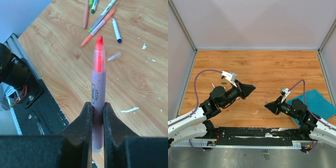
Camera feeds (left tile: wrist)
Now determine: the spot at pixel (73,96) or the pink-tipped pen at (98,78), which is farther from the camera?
the spot at pixel (73,96)
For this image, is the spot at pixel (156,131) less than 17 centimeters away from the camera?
no
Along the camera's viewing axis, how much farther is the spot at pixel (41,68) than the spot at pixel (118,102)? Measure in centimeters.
18.9 centimeters
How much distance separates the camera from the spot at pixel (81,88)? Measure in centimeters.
38.3 centimeters
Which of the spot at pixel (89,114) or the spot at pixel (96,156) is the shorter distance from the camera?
the spot at pixel (89,114)
